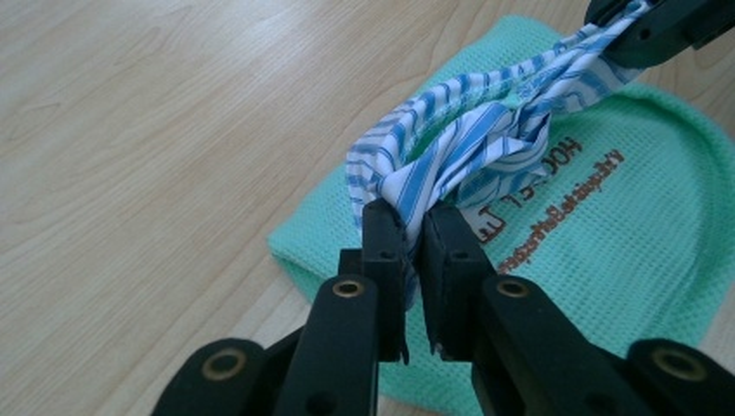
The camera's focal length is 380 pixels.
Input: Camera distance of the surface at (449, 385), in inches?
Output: It's roughly 5.2 in from the lens.
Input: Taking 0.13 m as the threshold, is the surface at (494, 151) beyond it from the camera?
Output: No
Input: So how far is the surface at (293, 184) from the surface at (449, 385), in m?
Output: Roughly 0.110 m.
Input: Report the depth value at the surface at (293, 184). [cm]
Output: 18.1 cm, roughly.
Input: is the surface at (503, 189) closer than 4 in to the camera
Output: No
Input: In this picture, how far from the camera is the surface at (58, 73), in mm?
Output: 226 mm from the camera.
